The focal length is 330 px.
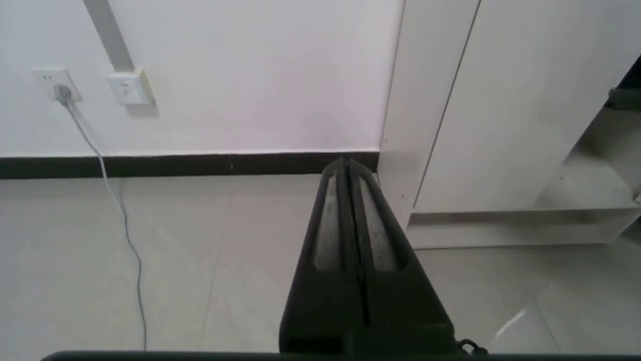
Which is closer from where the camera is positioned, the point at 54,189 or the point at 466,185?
the point at 466,185

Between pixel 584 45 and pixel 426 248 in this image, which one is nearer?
pixel 584 45

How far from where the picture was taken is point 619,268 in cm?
66.6

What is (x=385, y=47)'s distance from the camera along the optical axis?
0.607 metres

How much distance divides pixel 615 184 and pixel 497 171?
12.24 inches

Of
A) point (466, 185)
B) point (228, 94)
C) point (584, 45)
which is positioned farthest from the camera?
point (228, 94)

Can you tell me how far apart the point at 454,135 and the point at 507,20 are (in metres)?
0.154

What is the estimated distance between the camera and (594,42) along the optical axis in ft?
1.242

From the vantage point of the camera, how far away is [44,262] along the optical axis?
629mm

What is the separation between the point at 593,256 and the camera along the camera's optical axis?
68.6cm

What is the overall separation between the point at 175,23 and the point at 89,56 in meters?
0.176

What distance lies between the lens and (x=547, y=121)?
0.454m

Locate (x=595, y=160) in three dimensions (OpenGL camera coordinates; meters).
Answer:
(0.581, 0.053, -0.668)

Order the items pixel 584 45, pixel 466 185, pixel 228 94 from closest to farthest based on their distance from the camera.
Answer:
pixel 584 45 → pixel 466 185 → pixel 228 94

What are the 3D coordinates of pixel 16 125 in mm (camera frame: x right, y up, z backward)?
(-620, 125, -669)

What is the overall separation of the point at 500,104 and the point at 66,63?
0.730 m

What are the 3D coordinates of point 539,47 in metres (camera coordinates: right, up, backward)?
(0.261, 0.163, -0.377)

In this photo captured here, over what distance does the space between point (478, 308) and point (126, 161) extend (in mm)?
790

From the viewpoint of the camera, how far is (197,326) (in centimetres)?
56.0

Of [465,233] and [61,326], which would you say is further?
[465,233]

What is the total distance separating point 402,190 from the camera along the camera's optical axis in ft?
1.996

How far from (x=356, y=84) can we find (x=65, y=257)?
2.187 ft

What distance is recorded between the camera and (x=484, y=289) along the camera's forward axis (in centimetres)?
62.2
